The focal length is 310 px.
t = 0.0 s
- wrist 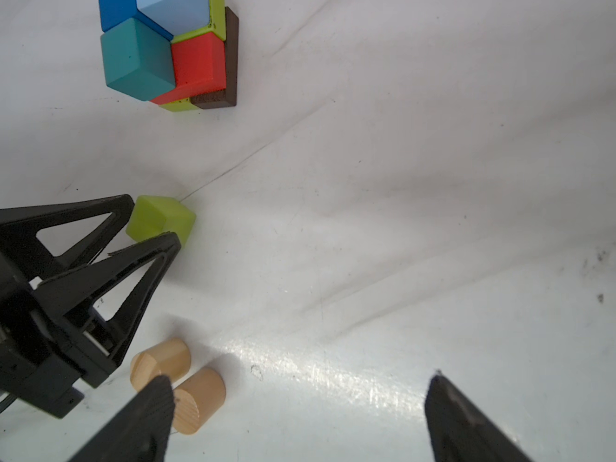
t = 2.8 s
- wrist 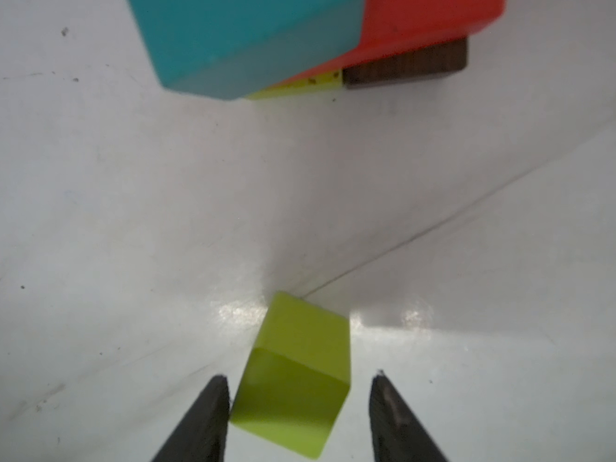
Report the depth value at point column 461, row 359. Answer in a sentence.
It's about 0.117 m away.
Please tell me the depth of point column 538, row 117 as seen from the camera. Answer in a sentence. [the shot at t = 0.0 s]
It's 0.161 m away.
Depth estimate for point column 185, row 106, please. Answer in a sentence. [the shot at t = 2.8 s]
It's 0.101 m away.
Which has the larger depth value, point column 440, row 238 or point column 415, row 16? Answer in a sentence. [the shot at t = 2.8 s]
Point column 440, row 238 sits farther back.
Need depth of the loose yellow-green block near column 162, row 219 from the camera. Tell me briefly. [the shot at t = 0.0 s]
0.211 m or so.
